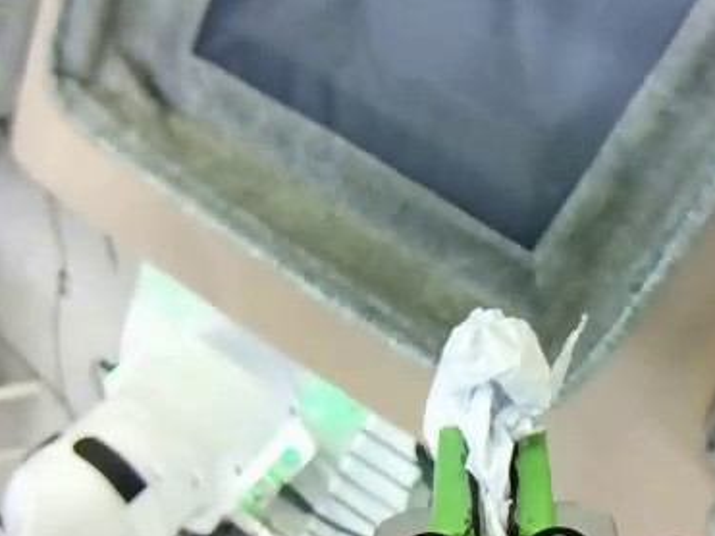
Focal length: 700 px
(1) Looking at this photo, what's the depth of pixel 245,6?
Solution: 34 centimetres
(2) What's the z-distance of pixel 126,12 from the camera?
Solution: 34 centimetres
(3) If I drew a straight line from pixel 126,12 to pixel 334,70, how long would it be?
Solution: 12 centimetres
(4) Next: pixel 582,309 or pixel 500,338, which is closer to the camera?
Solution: pixel 500,338
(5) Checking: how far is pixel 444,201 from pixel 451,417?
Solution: 20 centimetres
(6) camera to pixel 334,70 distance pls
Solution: 33 centimetres
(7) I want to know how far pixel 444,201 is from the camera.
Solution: 33 centimetres
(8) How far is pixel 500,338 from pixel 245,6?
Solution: 26 centimetres
